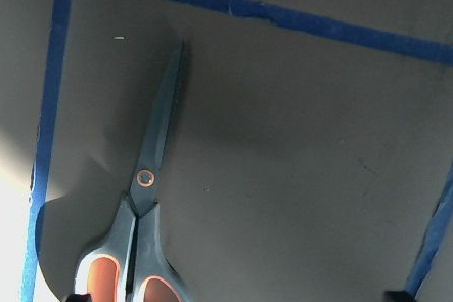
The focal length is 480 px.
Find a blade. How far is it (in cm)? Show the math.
Location: (143, 192)
Edge pixels: (138, 213), (176, 50)
Apparent span = √((176 - 138)² + (213 - 50)²) = 167 px
Actual span ≈ 9.8 cm
Depth = focal length × actual span / apparent span = 480 × 9.8 / 167 = 28.2 cm
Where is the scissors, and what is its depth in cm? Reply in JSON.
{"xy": [127, 274], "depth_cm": 29.7}
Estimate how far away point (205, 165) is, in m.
0.28
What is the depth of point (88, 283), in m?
0.30
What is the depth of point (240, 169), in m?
0.28
